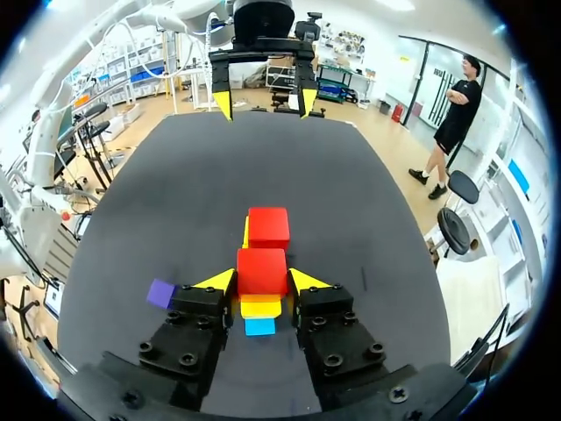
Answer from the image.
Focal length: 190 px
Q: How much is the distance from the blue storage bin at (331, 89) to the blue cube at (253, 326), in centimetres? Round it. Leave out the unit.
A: 431
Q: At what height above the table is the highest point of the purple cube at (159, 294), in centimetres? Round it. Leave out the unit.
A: 3
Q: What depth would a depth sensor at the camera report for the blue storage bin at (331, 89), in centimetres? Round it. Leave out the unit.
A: 329
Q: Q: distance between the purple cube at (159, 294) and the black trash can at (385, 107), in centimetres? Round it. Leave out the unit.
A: 511
